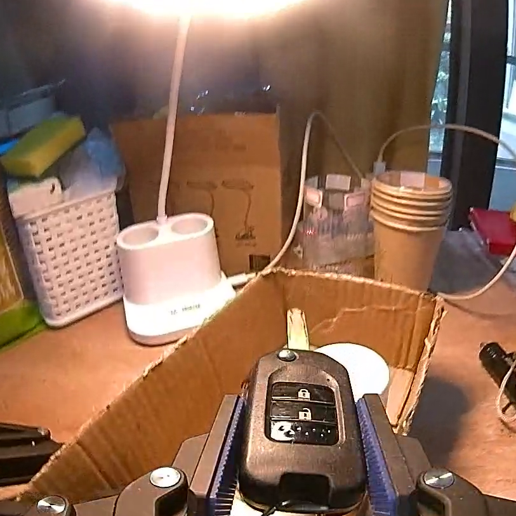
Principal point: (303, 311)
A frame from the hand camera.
[request] Assuming the axes x right, y down, z forward, what is the location of the car key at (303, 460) in inches relative to the camera?
[reply] (0.0, 1.5, 3.5)
